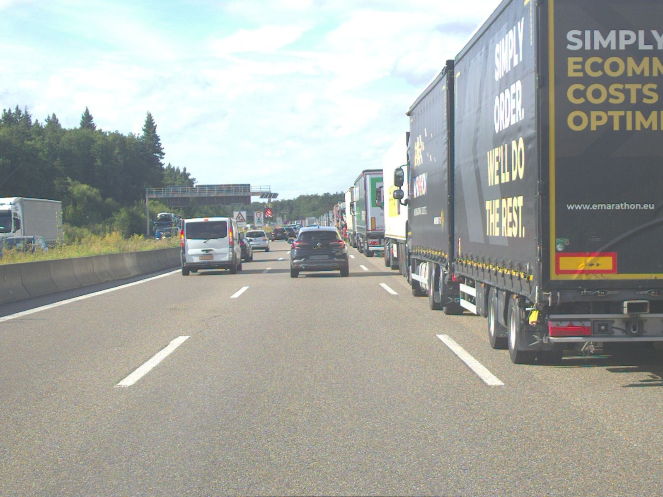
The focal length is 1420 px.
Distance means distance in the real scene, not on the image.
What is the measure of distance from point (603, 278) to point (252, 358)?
16.8ft

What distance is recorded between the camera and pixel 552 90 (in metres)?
12.9

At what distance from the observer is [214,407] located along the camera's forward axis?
39.3ft

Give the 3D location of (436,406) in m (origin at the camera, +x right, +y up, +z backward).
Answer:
(0.91, -1.35, -12.29)

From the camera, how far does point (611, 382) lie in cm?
1358

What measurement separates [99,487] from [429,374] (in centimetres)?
669

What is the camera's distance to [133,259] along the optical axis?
162 ft

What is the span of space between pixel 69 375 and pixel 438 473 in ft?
22.5

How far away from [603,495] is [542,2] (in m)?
6.36

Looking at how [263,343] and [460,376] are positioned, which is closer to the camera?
[460,376]

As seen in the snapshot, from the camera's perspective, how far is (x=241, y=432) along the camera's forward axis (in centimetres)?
1070

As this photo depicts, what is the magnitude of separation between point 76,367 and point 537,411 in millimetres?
5781

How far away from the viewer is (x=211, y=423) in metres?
11.2

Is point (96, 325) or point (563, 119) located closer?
point (563, 119)

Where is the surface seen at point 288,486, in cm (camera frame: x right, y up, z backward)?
(-26, -141, -845)

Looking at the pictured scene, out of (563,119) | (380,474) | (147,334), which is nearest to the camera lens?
(380,474)

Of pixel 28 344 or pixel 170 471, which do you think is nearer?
pixel 170 471

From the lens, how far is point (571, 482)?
8607 millimetres

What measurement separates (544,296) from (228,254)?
3530cm

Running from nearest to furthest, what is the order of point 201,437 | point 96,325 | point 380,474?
point 380,474
point 201,437
point 96,325

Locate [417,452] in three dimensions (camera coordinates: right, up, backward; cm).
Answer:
(58, -138, -967)

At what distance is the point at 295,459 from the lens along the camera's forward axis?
9.40 metres

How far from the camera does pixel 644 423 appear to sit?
11004mm
